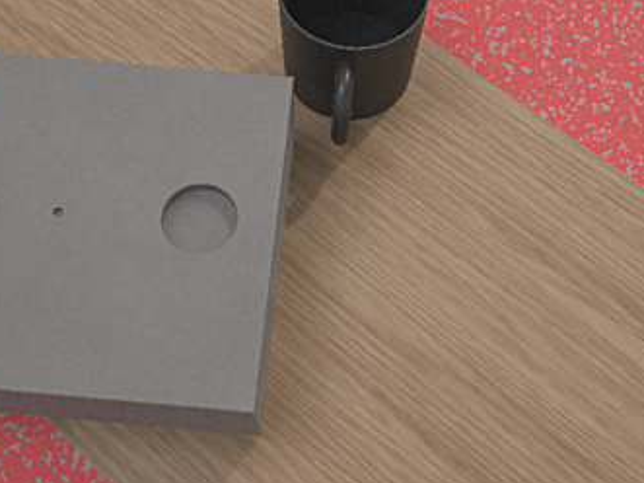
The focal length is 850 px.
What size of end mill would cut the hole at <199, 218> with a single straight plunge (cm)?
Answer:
3.9 centimeters
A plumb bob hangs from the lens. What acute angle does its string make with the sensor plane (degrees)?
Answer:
68°
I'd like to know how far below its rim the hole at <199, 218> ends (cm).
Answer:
0.8 centimeters
